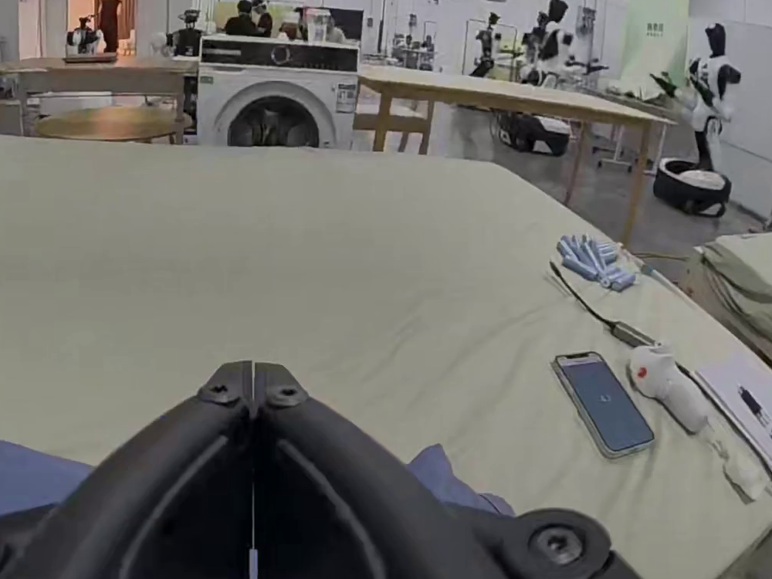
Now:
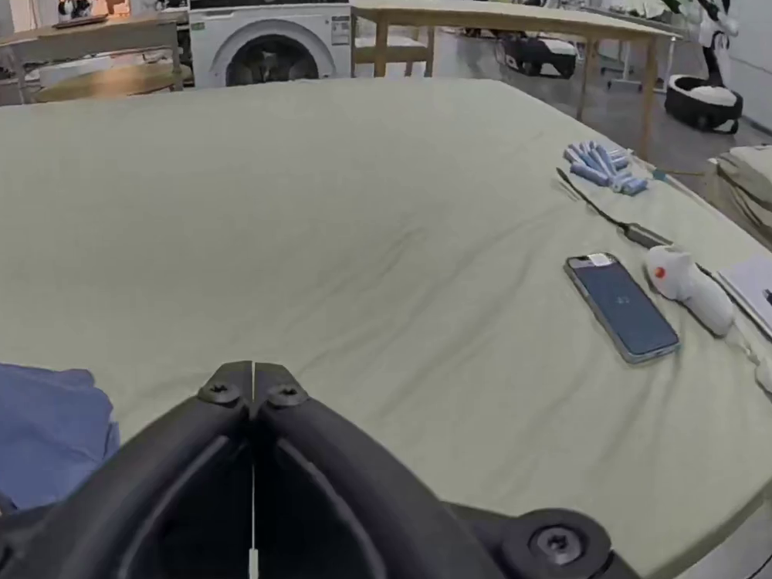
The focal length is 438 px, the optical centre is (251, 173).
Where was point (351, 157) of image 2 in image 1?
[354, 237]
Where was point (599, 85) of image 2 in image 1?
[590, 164]
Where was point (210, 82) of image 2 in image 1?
[213, 136]
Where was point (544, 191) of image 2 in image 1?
[537, 284]
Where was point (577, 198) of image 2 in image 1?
[567, 293]
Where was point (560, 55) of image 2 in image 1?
[553, 133]
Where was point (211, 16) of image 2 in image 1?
[220, 71]
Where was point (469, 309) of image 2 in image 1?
[463, 401]
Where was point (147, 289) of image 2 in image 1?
[156, 359]
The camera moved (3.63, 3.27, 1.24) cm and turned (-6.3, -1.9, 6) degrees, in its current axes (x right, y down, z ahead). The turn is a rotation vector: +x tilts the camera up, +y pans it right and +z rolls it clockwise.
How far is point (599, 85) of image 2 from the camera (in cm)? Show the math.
In image 1: (590, 164)
Lens distortion: too large to triangulate
Depth: about 329.3 cm
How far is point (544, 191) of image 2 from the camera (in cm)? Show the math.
In image 1: (537, 284)
Lens distortion: too large to triangulate
Depth: about 51.8 cm
